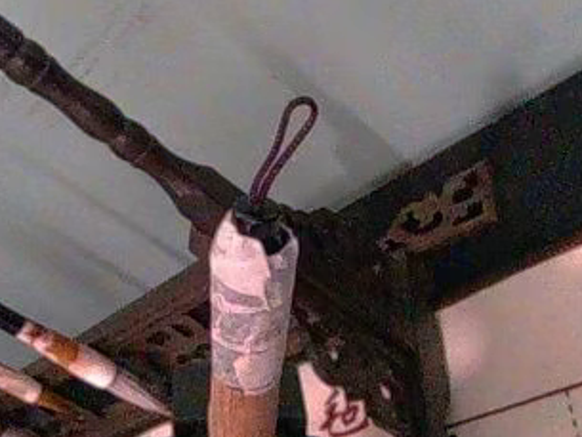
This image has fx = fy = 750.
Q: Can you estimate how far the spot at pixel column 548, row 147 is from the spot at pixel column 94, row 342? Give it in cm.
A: 21.3 cm
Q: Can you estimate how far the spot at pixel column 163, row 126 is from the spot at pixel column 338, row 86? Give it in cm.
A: 9.4 cm
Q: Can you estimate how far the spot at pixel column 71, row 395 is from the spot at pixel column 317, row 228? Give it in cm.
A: 14.6 cm
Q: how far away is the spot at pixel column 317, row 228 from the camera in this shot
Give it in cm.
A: It's 29.4 cm away.
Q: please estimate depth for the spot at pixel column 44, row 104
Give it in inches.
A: That's 15.0 in.
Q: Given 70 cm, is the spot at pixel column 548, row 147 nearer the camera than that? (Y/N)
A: Y
